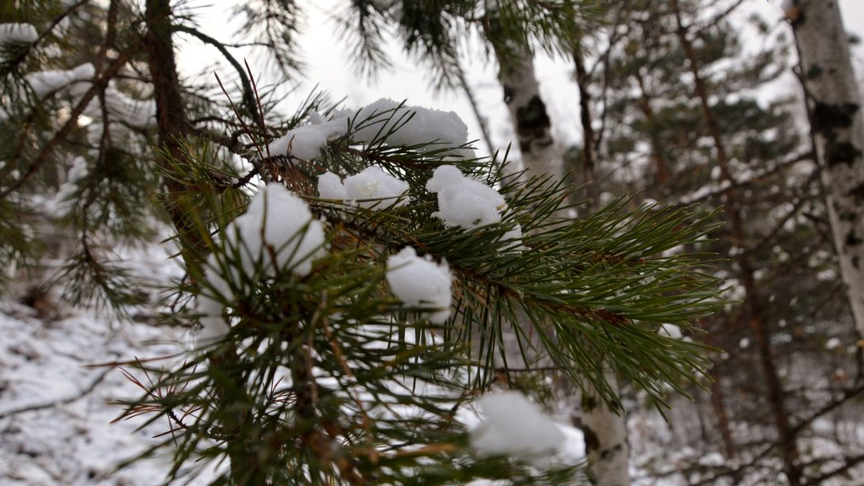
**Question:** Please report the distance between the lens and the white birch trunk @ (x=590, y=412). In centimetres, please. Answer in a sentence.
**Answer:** In camera coordinates, the white birch trunk @ (x=590, y=412) has a depth of 168 centimetres.

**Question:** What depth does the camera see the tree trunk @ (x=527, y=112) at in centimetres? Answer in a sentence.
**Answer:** In camera coordinates, the tree trunk @ (x=527, y=112) has a depth of 178 centimetres.

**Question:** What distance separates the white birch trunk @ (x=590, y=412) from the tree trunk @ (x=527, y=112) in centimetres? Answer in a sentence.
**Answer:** Between the white birch trunk @ (x=590, y=412) and the tree trunk @ (x=527, y=112), the distance is 79 centimetres.

